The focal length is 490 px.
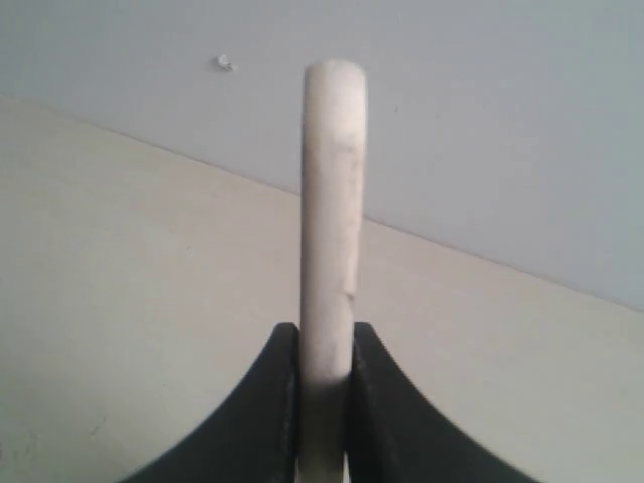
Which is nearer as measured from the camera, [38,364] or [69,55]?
[38,364]

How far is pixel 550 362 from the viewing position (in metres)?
0.380

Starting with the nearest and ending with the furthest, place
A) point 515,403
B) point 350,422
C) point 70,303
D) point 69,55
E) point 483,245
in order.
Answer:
point 350,422
point 515,403
point 70,303
point 483,245
point 69,55

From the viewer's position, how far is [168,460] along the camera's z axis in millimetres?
65

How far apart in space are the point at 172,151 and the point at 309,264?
0.529 m

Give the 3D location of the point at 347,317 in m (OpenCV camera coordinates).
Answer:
(0.005, 0.017, 0.089)

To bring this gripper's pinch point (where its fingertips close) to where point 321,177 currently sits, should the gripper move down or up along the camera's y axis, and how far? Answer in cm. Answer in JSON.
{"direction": "up", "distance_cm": 4.1}

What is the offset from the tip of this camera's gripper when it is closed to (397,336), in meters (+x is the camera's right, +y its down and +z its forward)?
(0.060, 0.056, 0.273)

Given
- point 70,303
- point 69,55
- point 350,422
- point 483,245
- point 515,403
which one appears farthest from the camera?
point 69,55

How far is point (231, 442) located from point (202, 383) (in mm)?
306

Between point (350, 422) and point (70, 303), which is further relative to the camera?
point (70, 303)

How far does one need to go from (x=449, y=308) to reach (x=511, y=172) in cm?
12.2

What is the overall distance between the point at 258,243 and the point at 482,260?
0.210 metres

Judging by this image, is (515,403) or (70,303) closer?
(515,403)

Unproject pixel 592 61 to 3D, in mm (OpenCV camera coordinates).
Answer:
(177, -105, 326)

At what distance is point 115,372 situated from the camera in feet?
1.181

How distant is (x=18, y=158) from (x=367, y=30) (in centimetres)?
42.0

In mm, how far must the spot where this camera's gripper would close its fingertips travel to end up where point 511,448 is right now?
268

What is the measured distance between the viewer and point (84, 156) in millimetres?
565

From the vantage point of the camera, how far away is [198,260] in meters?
0.449

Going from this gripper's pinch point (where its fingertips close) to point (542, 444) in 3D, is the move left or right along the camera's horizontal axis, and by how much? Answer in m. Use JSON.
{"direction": "right", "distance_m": 0.146}

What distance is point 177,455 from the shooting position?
0.219ft

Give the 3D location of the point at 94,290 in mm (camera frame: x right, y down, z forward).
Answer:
(-189, 56, 418)

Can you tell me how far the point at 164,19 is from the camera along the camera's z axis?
0.468 meters

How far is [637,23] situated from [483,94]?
0.102 meters

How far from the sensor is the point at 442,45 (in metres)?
0.365

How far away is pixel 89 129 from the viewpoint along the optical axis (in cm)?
61.0
